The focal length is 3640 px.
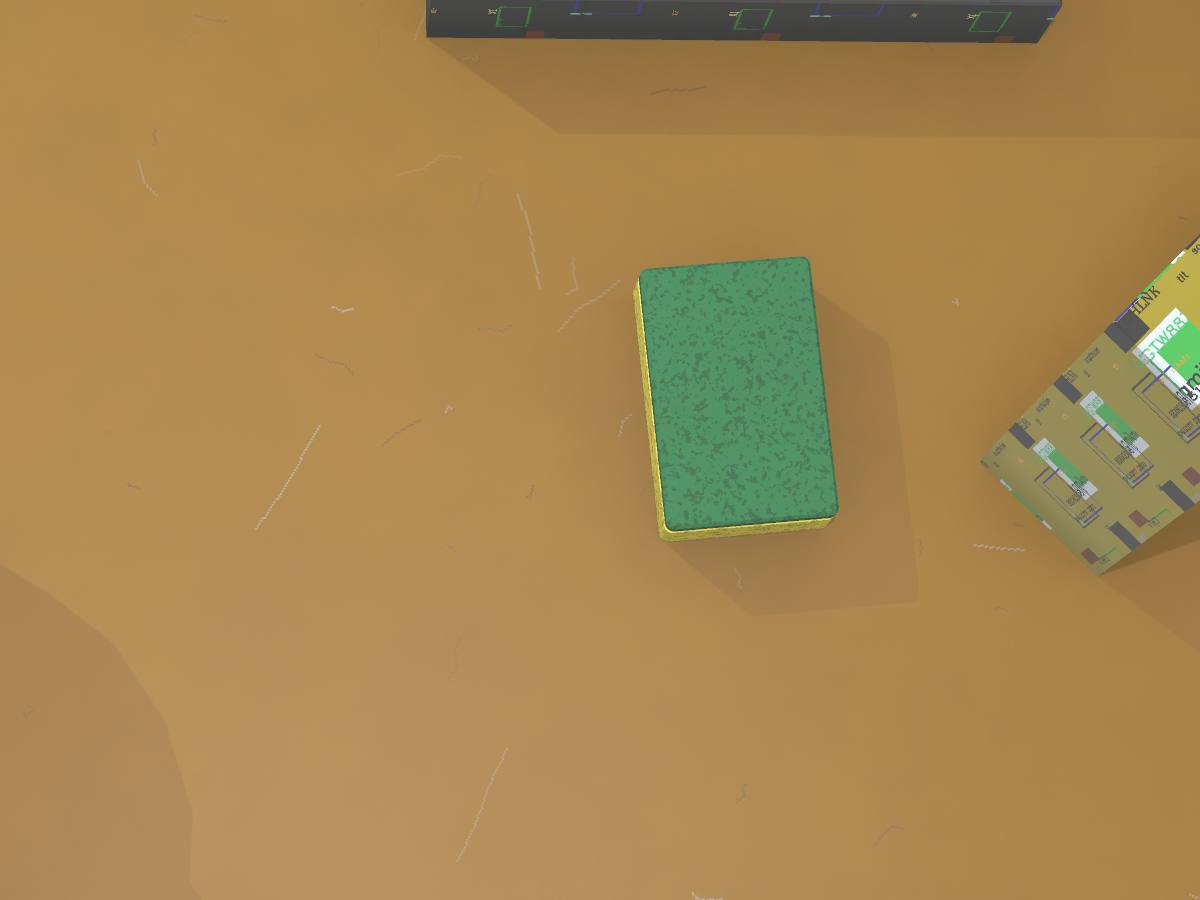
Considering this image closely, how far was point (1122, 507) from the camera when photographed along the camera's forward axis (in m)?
1.178

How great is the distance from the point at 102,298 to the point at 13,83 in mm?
82

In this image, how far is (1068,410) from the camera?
3.764 feet

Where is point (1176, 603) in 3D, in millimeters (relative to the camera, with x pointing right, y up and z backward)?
(199, -53, -1256)

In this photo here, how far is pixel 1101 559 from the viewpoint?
48.70 inches

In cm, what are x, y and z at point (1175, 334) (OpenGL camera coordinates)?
(16.7, 3.4, -105.9)

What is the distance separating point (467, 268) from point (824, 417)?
13.5 cm

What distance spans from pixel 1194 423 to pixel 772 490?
195 millimetres

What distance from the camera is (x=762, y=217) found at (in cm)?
127.1

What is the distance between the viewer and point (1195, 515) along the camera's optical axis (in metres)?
1.263

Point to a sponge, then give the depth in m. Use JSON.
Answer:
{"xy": [735, 398], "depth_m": 1.229}

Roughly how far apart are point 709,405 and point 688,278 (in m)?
0.045

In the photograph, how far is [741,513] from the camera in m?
1.222

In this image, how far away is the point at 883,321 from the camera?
126.7 centimetres

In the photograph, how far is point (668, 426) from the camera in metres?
1.225
